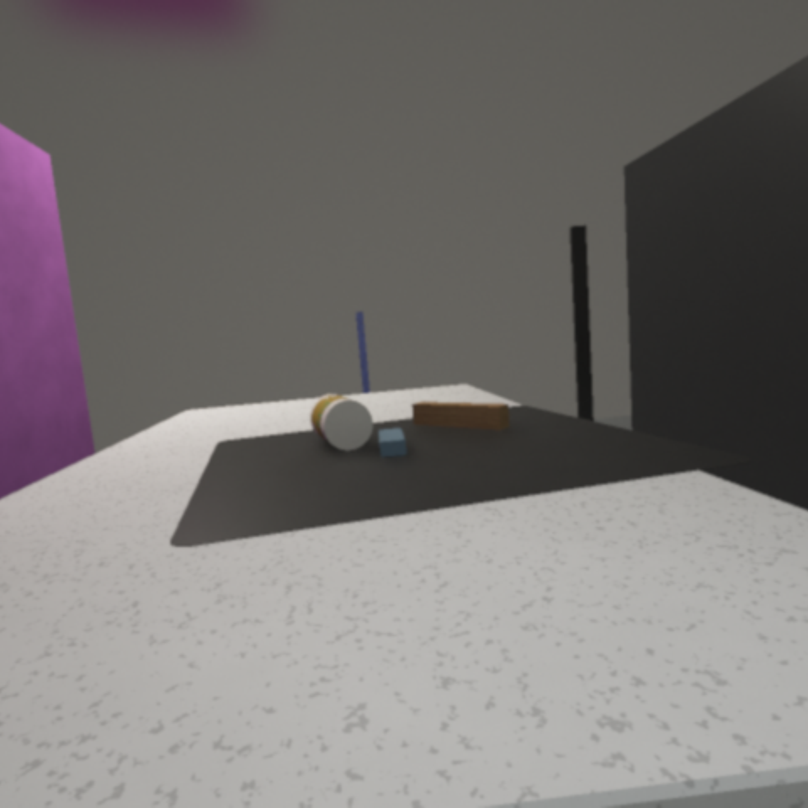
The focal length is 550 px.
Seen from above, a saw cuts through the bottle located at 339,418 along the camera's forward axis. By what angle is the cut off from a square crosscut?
69°.
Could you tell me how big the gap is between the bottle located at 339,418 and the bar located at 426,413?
77 mm.
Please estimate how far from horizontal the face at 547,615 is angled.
0°.
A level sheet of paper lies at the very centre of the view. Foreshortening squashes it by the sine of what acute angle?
7°.
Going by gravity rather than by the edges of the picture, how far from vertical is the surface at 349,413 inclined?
0°.
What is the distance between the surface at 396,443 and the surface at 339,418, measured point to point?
69 mm.
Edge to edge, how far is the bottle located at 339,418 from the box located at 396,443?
7 mm.
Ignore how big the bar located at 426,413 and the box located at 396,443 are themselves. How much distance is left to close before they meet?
84 mm.
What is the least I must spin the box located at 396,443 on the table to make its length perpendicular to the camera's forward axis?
86°.
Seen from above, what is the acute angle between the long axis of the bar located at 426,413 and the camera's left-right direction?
40°.
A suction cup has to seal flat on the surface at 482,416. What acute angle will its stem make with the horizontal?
0°.
